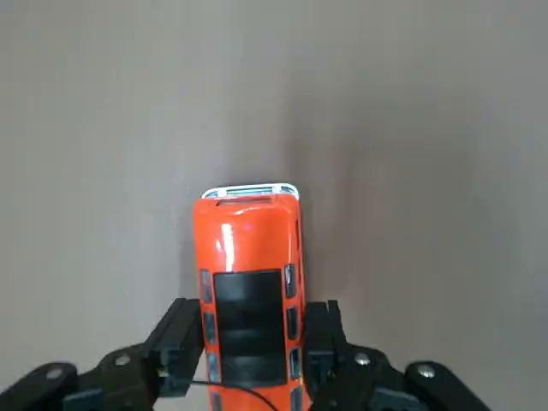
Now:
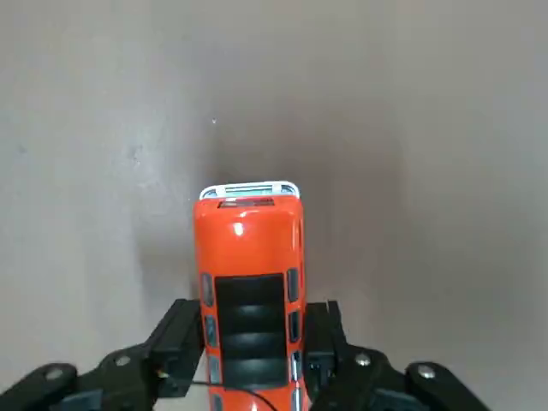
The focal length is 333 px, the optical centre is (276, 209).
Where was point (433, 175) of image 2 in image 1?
out of view
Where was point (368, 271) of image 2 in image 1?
out of view
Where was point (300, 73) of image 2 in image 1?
out of view
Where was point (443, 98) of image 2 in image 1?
out of view
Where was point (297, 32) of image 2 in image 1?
out of view
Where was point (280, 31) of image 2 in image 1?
out of view
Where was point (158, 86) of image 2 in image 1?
out of view
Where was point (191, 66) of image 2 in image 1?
out of view
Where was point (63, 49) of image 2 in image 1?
out of view
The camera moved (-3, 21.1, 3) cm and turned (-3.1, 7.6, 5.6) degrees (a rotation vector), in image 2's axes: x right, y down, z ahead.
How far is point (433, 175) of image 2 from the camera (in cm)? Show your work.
Match in image 1: out of view, so can't triangulate
Depth by eye ≈ 19.0 cm
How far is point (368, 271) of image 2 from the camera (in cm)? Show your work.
Match in image 1: out of view, so can't triangulate
Depth by eye ≈ 19.3 cm
